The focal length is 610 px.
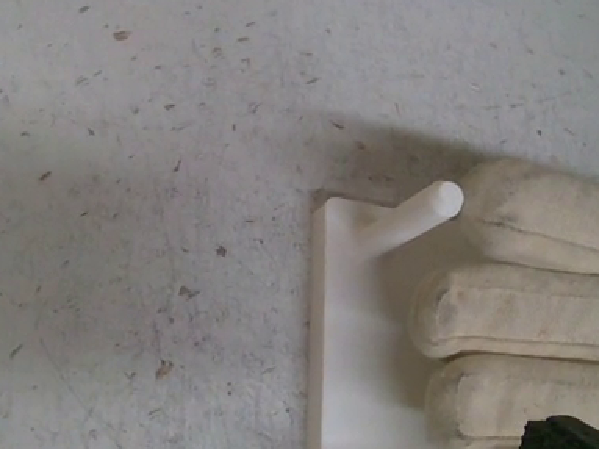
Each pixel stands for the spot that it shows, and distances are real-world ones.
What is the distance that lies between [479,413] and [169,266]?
0.13 m

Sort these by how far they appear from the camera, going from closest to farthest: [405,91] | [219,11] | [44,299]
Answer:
[44,299]
[219,11]
[405,91]

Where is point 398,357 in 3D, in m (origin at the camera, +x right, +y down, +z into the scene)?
(0.041, 0.055, 0.258)

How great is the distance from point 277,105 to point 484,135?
0.12m

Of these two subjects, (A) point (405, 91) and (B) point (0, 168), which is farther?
(A) point (405, 91)

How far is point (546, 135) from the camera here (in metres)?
0.35

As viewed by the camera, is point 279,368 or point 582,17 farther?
point 582,17

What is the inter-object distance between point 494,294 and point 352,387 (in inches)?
2.61

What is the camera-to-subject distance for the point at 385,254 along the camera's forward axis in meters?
0.27

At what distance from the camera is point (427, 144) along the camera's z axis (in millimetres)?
319

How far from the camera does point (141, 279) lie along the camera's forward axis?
0.784ft

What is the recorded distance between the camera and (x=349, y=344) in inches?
9.79

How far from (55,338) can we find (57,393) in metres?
0.02

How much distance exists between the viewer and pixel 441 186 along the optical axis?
215 mm

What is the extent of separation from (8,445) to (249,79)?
0.19 m

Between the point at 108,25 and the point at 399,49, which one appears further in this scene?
the point at 399,49

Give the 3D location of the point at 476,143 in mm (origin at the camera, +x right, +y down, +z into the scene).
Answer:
(92, -43, 332)

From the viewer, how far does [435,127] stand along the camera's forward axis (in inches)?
12.78

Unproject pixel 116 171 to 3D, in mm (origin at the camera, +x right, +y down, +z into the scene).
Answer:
(-76, -22, 249)

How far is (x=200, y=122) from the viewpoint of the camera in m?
0.27

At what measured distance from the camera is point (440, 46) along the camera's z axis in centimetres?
34.5

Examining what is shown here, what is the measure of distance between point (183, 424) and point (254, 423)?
0.093ft

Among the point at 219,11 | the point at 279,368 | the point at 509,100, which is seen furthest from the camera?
the point at 509,100
